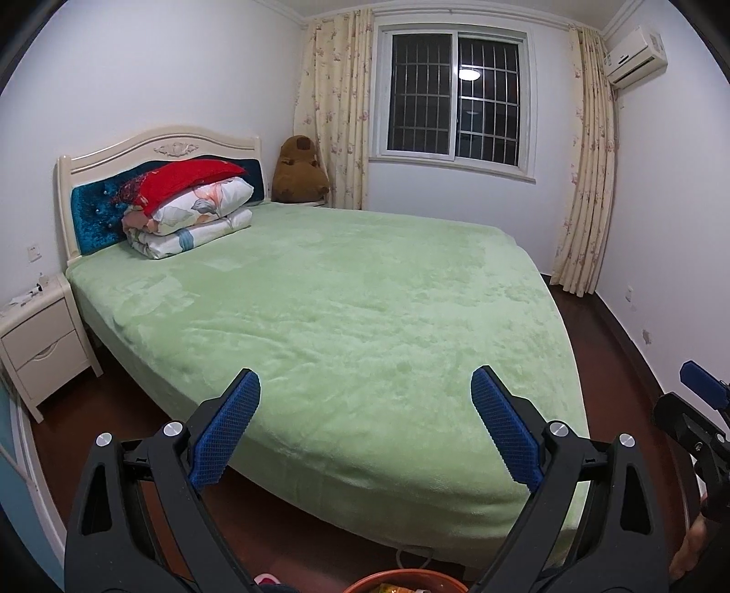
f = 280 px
> From where this photo was taken, how far away is point (476, 127) (cm)? A rough figure will do. Digits only.
218
> Do you see a pale green plush cover anywhere? Write 1 for yes and 0 for no.
1
> dist point (321, 175) to the red pillow located at (185, 179) (cm)? A rough figure will do. Digits only.
162
> Please tell me the depth of the brown plush toy as seen from the camera. Answer in cm. A rough figure will do. Digits only.
235
